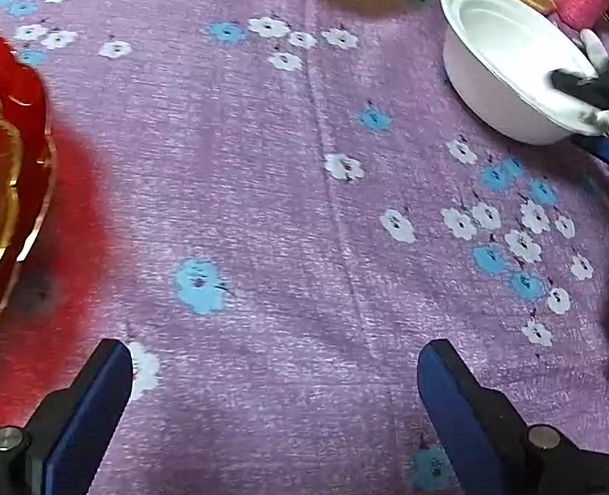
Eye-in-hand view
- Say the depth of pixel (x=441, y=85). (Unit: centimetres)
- 29.3 cm, roughly.
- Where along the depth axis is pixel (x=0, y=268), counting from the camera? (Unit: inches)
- It's roughly 5.0 in from the lens.
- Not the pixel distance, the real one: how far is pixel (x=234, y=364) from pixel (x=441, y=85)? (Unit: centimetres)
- Best guess: 23.7 cm.
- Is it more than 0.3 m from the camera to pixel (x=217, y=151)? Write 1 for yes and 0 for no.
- 0
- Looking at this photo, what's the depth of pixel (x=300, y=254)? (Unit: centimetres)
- It's roughly 20.1 cm from the lens.
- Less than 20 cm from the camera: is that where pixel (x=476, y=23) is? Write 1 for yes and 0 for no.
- 0
